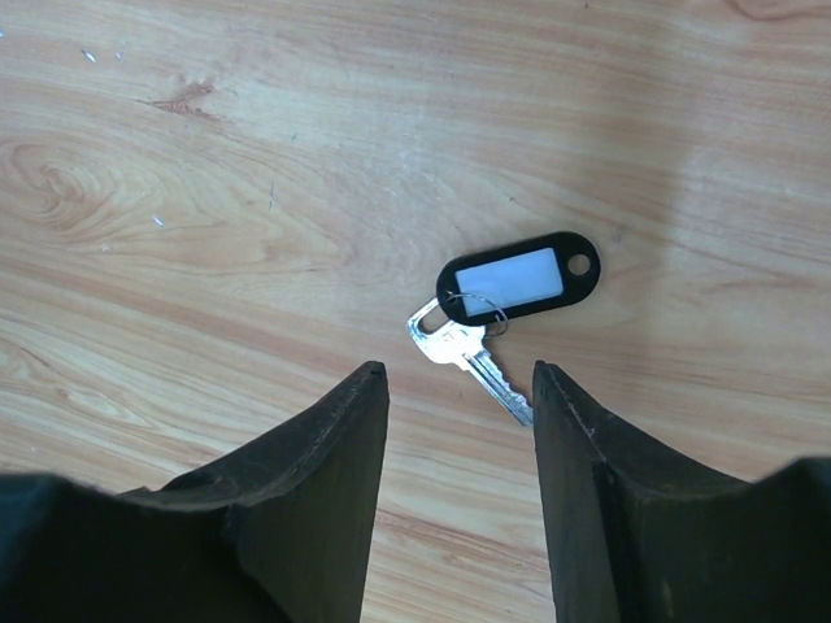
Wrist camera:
**Question:** gripper to the oblong black plastic tag at (517, 275): go left or go right?
Options: left | right
**Answer:** right

**Question:** Is my end effector aligned on the key at (471, 357) inside 5 centimeters?
Options: Yes | No
**Answer:** Yes

**Question:** What advance is still needed to bring the fingertips level with the key at (471, 357)?
Options: 2.0 centimeters | 4.3 centimeters | 1.0 centimeters | 8.9 centimeters
**Answer:** 2.0 centimeters

**Question:** Camera distance of the oblong black plastic tag at (517, 275)?
Options: 16.2 centimeters | 10.1 centimeters | 6.2 centimeters
**Answer:** 16.2 centimeters

